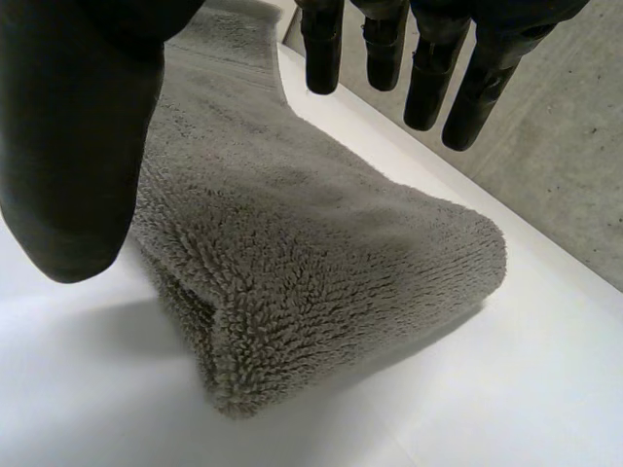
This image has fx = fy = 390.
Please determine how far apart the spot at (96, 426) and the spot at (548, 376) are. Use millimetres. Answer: The distance separating the spot at (96, 426) and the spot at (548, 376) is roughly 309 millimetres.
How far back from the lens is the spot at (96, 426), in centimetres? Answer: The spot at (96, 426) is at a depth of 16.2 centimetres.
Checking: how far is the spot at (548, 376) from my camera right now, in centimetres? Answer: The distance between the lens and the spot at (548, 376) is 29.5 centimetres.
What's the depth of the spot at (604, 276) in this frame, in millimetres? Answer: Measured from the camera, the spot at (604, 276) is 533 millimetres away.
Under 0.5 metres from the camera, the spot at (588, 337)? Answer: Yes.
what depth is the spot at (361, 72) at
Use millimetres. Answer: The distance from the camera to the spot at (361, 72) is 791 millimetres.
